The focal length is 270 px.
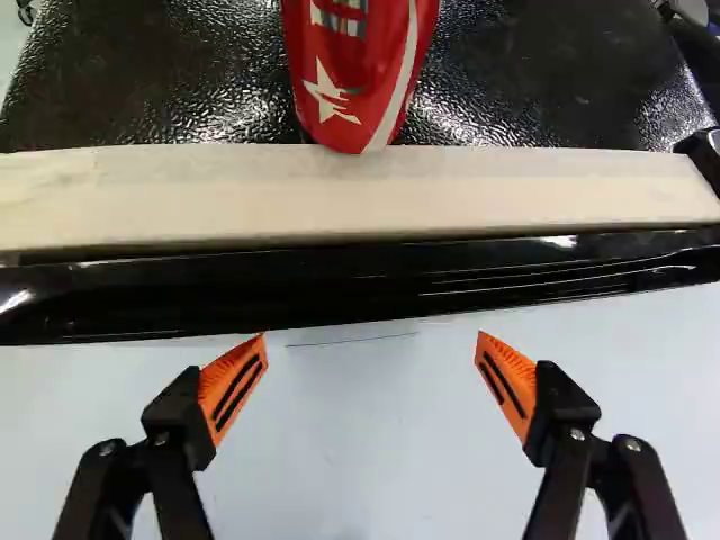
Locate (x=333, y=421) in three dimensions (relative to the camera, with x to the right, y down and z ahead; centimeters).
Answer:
(-11.8, 44.1, 85.4)

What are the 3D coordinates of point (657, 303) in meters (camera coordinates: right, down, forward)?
(1.224, 0.088, 1.122)

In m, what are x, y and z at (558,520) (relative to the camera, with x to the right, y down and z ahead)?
(0.056, 0.071, 0.079)

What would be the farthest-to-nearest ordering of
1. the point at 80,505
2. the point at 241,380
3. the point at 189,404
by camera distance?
the point at 241,380
the point at 189,404
the point at 80,505

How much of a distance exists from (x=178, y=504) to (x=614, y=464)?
154 mm

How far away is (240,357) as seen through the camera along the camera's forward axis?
15.1 centimetres

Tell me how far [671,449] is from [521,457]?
651mm

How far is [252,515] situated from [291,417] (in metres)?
0.262

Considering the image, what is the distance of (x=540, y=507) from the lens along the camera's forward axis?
0.082m

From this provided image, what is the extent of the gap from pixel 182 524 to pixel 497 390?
0.486 feet

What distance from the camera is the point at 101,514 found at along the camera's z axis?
0.265ft

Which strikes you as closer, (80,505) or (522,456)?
(80,505)

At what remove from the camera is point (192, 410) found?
4.47 inches

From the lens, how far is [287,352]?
859 millimetres

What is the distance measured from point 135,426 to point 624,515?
105.3cm

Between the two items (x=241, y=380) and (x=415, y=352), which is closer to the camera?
(x=241, y=380)

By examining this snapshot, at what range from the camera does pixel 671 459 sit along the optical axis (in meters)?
0.966

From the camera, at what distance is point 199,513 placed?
0.080 metres

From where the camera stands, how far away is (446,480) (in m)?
0.886

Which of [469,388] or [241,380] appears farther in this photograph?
[469,388]

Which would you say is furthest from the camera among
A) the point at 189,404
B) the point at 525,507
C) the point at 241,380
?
the point at 525,507

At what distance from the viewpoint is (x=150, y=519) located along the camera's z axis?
0.696 m

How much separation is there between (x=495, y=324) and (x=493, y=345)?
92.1 centimetres
